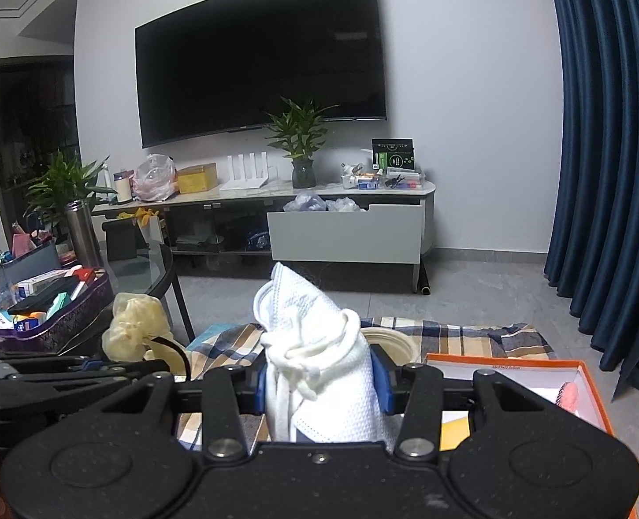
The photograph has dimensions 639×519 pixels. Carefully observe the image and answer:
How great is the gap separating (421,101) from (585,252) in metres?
1.039

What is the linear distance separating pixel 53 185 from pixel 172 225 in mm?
902

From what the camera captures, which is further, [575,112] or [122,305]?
[575,112]

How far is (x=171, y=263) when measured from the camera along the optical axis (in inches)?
28.86

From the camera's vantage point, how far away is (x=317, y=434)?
0.093 m

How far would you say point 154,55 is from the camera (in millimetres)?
1463

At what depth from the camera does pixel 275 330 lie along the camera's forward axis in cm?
11.8

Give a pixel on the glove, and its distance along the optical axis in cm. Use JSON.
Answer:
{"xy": [136, 331], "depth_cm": 16.9}

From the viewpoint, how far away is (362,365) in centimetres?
10.8

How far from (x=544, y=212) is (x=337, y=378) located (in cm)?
182.9

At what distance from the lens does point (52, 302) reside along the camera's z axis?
16.68 inches

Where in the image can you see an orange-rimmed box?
(592, 388)

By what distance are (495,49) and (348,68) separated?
2.452 feet

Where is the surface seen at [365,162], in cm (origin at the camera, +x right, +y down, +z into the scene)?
(22.9, -48.7, 158.4)

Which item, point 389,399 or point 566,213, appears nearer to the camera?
point 389,399

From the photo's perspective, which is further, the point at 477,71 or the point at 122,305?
the point at 477,71

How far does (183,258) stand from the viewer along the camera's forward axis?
1.916 meters

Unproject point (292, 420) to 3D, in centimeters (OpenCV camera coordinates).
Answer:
(-0.9, 5.3, 9.9)

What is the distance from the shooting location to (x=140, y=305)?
6.85 inches

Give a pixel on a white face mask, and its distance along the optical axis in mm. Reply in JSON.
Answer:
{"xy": [319, 353], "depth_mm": 107}
